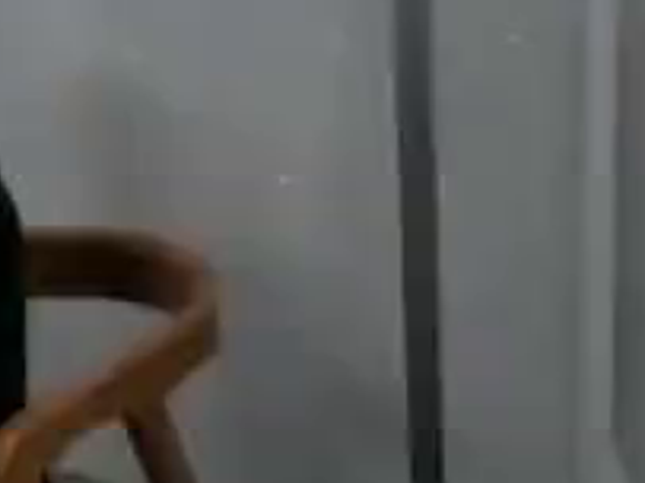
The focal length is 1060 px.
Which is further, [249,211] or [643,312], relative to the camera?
[249,211]

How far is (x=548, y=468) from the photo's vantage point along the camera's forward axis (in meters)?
1.910

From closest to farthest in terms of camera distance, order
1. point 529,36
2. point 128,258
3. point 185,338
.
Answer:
1. point 185,338
2. point 128,258
3. point 529,36

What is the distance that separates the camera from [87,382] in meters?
1.059

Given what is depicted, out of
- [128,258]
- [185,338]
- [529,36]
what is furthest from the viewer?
[529,36]

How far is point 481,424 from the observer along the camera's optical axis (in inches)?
74.72

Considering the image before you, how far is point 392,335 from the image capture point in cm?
187.9

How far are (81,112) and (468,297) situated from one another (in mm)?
709

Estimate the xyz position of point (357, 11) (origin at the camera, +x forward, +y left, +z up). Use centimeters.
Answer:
(176.9, -6.4, 37.3)

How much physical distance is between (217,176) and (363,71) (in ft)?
0.991

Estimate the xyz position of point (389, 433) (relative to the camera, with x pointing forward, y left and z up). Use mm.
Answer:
(1918, -124, -351)

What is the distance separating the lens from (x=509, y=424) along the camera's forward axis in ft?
6.213

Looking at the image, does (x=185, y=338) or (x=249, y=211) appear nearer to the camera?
(x=185, y=338)

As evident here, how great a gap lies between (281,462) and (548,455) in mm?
491

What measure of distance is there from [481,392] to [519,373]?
0.078 m

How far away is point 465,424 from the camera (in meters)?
1.900

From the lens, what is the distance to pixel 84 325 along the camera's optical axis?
1909 millimetres

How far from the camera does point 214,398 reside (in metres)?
1.931

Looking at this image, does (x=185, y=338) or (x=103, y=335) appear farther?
(x=103, y=335)

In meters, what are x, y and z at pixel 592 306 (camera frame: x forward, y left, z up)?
(1.749, -0.460, -0.110)

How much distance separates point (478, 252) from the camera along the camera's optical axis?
1.829 m

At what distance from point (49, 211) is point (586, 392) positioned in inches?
38.12

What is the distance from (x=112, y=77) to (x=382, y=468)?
818 mm
